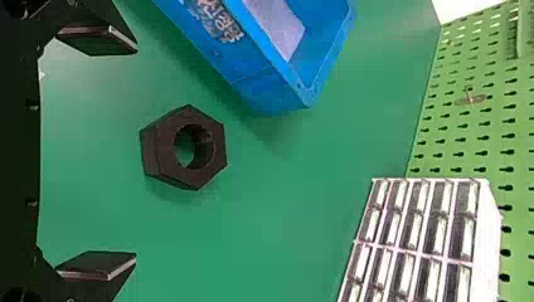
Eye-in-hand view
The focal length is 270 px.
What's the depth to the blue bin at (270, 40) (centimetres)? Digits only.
31.5
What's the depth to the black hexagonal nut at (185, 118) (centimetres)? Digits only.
29.9
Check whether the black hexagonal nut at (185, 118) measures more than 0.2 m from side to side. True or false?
False
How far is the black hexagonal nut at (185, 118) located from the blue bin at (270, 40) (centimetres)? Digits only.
13.2
